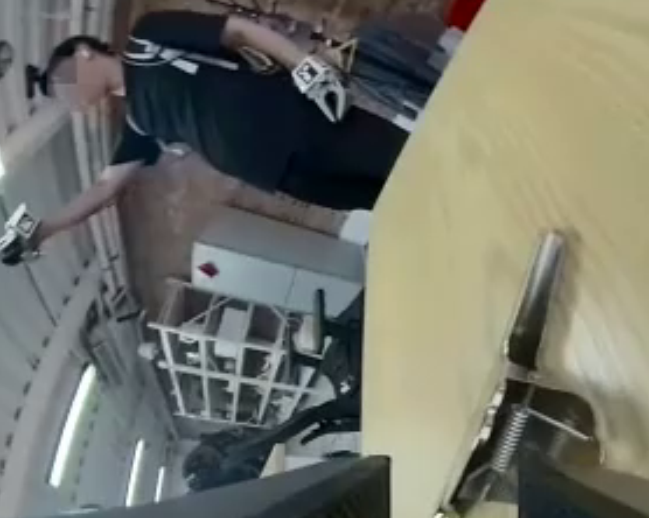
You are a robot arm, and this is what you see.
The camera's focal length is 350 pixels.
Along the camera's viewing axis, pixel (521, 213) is 18.7 centimetres out.
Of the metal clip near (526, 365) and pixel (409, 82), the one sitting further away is pixel (409, 82).
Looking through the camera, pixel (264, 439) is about 120.8 centimetres away.
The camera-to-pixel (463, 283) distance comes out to 23.7 centimetres.
